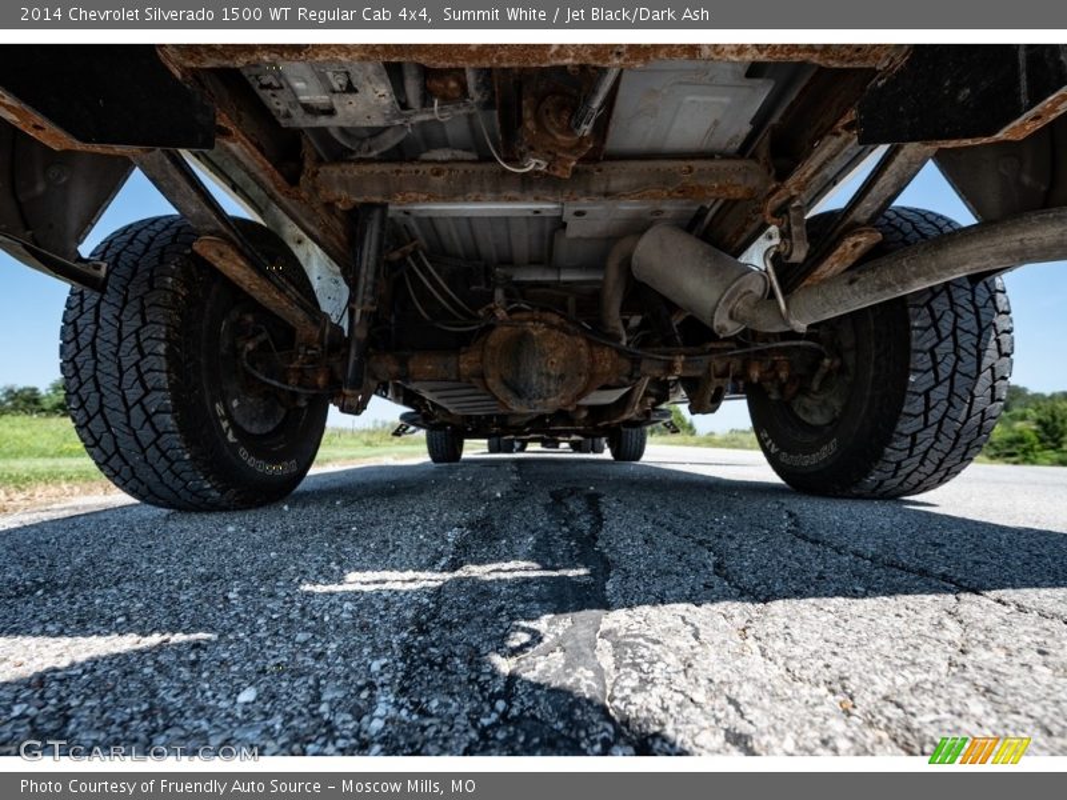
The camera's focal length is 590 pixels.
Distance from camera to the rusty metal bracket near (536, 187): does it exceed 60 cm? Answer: yes
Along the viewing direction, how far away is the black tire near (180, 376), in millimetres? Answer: 1403 mm
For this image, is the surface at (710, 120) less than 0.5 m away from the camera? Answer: no
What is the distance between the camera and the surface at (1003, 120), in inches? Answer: 34.0 in
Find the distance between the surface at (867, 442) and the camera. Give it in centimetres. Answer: 161.5 cm
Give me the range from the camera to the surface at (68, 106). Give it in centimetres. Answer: 89.5 cm
